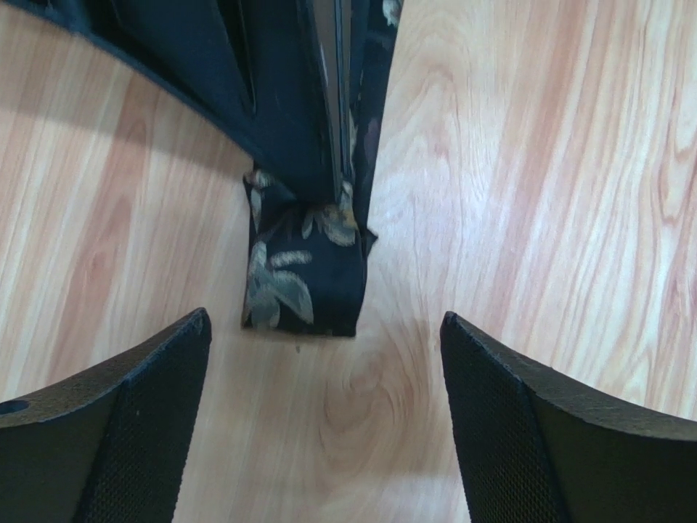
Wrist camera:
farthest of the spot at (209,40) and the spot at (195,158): The spot at (195,158).
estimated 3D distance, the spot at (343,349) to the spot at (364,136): 7.3 cm.
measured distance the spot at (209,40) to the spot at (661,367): 17.9 cm.
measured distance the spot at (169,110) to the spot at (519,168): 12.6 cm.
